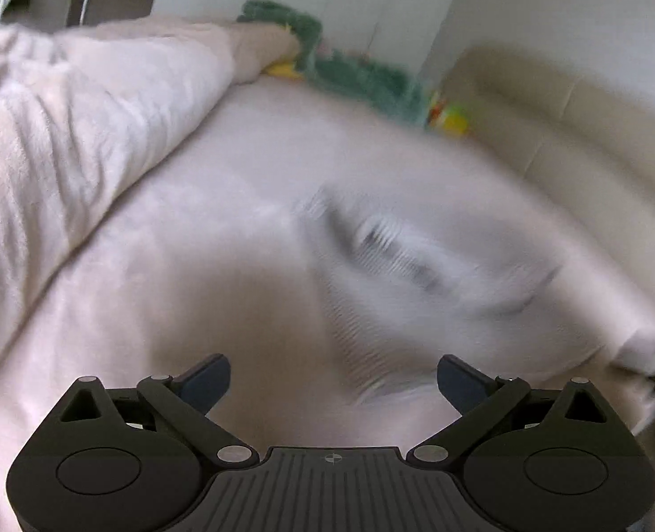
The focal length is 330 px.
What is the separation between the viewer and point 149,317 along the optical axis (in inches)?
7.73

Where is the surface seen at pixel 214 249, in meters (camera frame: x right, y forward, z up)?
(-0.096, 0.274, 0.015)

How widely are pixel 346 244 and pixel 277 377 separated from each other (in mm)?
180

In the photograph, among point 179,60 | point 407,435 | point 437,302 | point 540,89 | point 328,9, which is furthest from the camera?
point 328,9

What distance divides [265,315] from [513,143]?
4.537 ft

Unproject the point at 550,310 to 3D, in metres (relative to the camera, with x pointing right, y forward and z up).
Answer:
(0.319, 0.399, -0.061)

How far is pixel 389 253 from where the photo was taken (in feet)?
1.172

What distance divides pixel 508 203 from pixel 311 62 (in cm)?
85.7

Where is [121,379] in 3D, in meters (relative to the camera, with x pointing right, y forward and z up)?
(-0.118, 0.156, -0.063)

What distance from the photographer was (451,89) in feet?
5.271

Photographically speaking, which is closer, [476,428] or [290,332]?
[476,428]

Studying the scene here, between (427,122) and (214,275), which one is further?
(427,122)

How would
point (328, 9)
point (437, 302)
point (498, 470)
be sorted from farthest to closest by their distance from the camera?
point (328, 9) → point (437, 302) → point (498, 470)

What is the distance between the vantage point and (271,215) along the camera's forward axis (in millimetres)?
348

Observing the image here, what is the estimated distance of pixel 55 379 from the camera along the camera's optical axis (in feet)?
0.446

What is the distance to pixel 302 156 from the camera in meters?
0.521

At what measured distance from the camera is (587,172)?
2.835 feet

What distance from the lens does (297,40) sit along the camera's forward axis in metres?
1.008

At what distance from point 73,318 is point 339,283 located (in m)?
0.216

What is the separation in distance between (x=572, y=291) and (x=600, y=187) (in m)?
0.658

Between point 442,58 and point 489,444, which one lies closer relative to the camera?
point 489,444

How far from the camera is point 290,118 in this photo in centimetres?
68.5

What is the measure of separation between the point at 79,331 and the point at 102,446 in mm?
153
